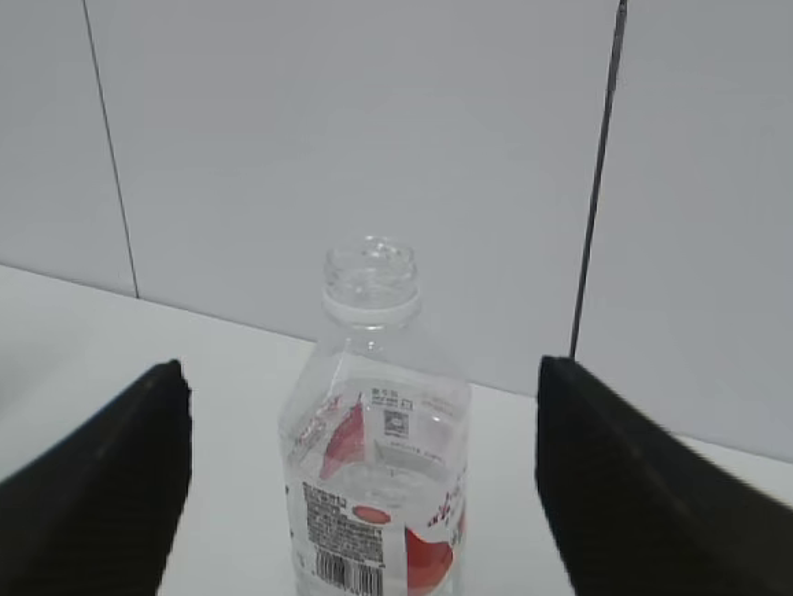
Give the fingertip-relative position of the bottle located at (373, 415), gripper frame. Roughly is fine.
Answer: You'd move 6 mm to the right, 64 mm down and 82 mm forward.
